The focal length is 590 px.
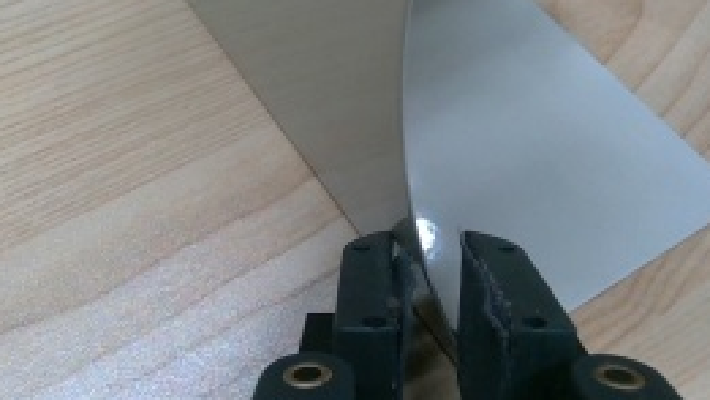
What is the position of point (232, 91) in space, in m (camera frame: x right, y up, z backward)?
(-0.030, 0.026, -0.147)

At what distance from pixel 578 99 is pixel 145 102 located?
10.6 centimetres

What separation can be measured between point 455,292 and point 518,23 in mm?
96

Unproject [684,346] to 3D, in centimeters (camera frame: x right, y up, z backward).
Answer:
(6.5, -2.9, -11.3)

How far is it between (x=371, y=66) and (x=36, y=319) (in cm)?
7.8

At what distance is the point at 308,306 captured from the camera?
0.373ft

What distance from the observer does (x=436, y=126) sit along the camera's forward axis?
5.29 inches

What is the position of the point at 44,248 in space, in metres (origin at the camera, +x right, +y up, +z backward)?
(-0.061, -0.010, -0.117)

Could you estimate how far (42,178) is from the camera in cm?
12.6

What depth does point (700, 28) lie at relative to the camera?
17.4cm

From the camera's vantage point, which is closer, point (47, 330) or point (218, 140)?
point (47, 330)

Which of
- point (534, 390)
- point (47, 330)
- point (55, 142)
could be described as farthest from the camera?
point (55, 142)

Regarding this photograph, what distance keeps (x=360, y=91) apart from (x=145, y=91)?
0.079m

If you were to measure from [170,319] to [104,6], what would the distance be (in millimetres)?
95

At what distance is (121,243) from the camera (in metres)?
0.119

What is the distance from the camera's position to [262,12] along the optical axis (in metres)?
0.106

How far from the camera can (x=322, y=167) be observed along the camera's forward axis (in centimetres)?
12.4

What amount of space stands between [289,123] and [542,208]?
5.7 cm

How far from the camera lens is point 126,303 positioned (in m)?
0.111

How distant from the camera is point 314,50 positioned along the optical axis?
0.093m

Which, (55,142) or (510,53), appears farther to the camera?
(510,53)

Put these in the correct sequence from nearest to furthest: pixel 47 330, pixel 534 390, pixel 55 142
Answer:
pixel 534 390, pixel 47 330, pixel 55 142
